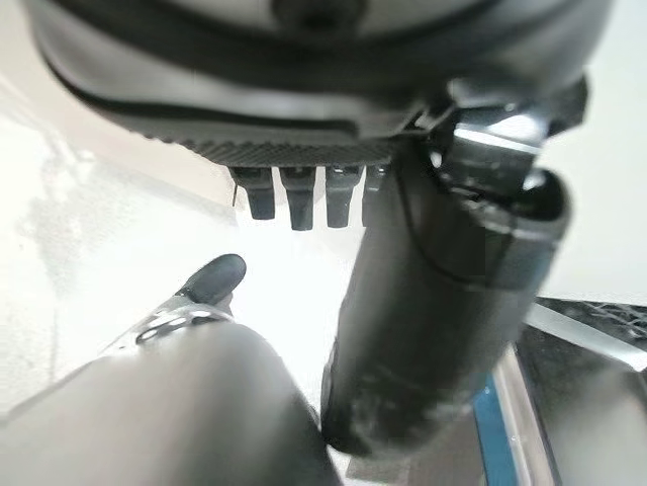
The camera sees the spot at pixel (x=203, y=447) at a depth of 6.3 centimeters.
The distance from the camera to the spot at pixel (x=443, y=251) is 4.6 centimeters.
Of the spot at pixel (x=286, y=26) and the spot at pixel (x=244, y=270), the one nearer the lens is the spot at pixel (x=286, y=26).
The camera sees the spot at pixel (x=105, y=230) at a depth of 55.8 centimeters.
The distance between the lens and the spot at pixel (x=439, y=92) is 4.5 centimeters.
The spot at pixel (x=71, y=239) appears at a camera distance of 53.9 centimeters.
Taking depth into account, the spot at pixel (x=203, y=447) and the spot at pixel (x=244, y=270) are 59.5 centimeters apart.
